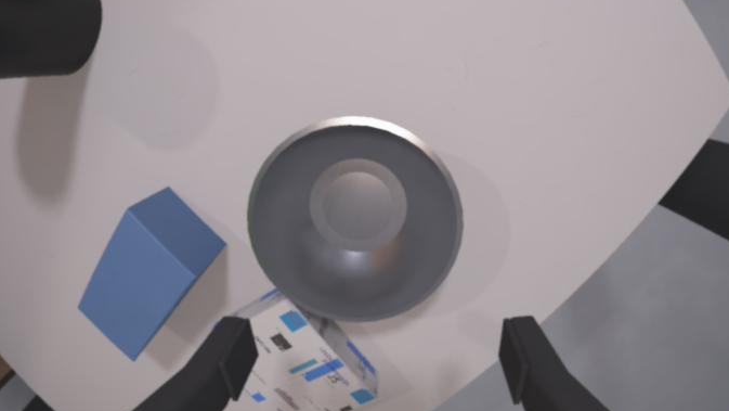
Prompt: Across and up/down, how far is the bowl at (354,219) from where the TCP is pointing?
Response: left 1.8 centimetres, up 0.3 centimetres

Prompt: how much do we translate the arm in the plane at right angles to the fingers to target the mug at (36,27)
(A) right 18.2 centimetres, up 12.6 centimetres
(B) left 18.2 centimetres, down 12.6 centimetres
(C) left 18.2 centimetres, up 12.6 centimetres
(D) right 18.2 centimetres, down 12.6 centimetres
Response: C

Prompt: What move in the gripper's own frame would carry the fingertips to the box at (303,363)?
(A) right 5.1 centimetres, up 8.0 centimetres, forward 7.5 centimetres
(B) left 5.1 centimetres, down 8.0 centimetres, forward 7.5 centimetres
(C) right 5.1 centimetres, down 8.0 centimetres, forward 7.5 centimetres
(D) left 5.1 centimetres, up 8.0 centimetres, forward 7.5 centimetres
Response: B

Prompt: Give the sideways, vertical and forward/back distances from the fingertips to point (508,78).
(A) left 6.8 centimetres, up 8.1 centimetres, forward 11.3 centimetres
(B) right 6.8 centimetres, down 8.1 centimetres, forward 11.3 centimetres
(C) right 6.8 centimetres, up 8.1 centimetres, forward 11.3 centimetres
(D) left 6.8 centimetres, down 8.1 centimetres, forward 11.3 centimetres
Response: C

